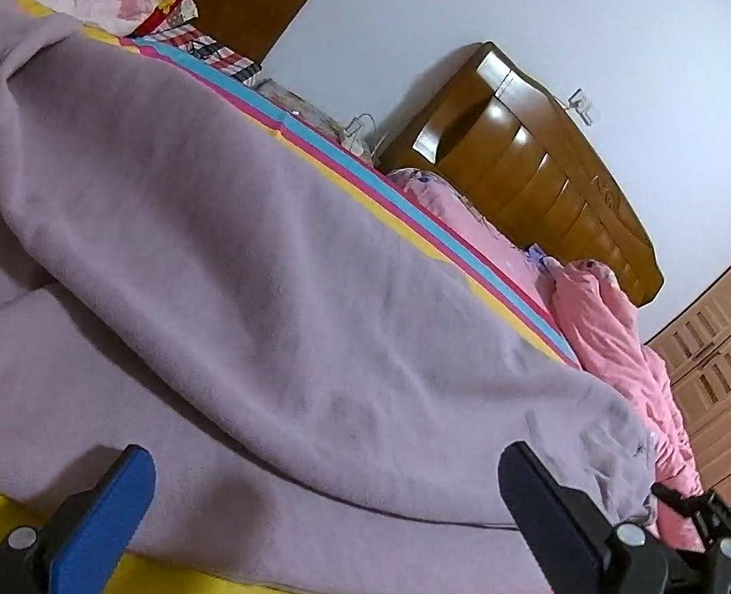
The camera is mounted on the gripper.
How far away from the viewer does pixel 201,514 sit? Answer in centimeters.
The depth is 10.5 centimeters.
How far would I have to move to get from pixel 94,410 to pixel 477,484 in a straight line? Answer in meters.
That's roughly 0.180 meters.
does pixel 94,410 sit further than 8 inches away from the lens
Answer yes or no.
no
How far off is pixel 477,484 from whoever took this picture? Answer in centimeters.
I'd estimate 19.8 centimeters.
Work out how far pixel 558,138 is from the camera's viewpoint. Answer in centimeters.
Looks like 158.4 centimeters.
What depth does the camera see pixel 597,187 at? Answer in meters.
Around 1.725 meters.
